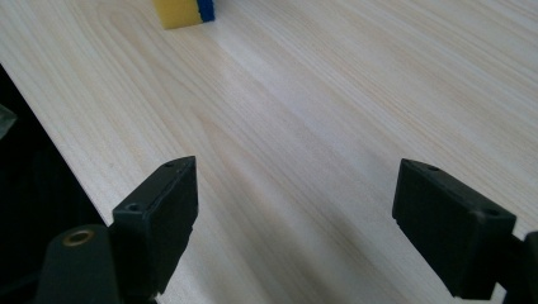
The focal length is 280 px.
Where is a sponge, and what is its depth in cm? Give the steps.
Position in the image: (182, 17)
Endpoints: (159, 14), (213, 14)
Span in the image = 213 - 159 = 54 px
True span: about 3.2 cm
Distance = focal length * true span / span in the image = 280 * 3.2 / 54 = 16.6 cm
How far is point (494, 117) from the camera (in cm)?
14.8
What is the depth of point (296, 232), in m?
0.128
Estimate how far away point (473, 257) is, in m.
0.066
